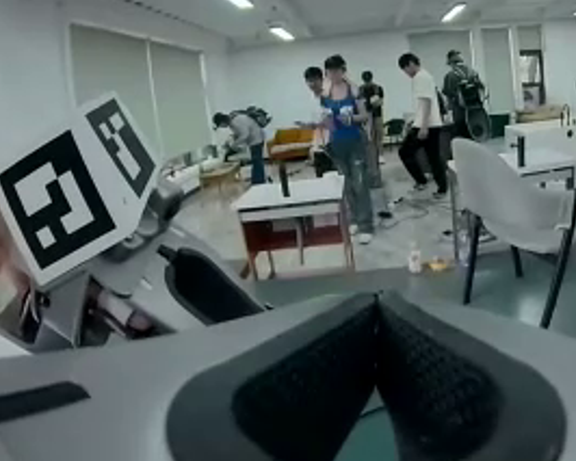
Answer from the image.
Estimate depth: the spot at (x=466, y=284). Give it in meters. Roughly is fine.
1.3 m.
is the spot at (x=319, y=239) behind the spot at (x=455, y=31) depth-wise
No.
Check if the spot at (x=232, y=243) is closer to camera than the spot at (x=427, y=50).
Yes.
Estimate depth: the spot at (x=256, y=55). Give it in meters. Roughly is fine.
4.7 m.
How far into the scene is the spot at (x=529, y=267), counting from the camera, in meters? Roughly is fine.
1.4 m.
